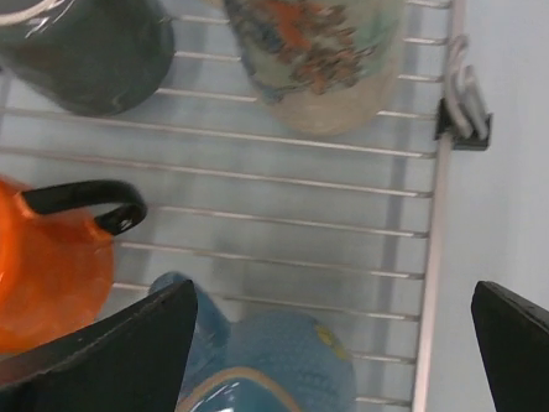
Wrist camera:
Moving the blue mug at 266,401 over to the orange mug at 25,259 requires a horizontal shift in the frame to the left.
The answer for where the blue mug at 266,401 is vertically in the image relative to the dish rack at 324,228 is down.
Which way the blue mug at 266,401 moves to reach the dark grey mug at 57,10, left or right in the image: left.
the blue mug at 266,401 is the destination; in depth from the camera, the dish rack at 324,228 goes closer
